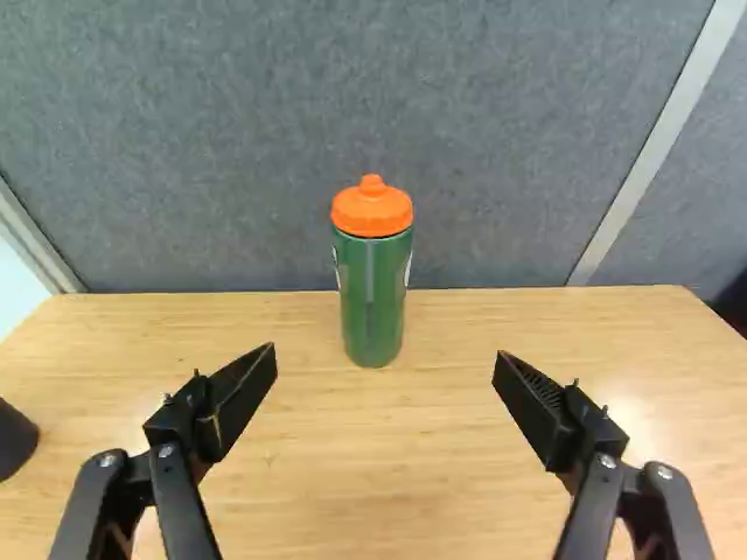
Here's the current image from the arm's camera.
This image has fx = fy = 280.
Q: For a two-finger grasp, how wide is the ridged orange cap seen at x=371, y=209?
A: The ridged orange cap seen at x=371, y=209 has a width of 6.4 centimetres.
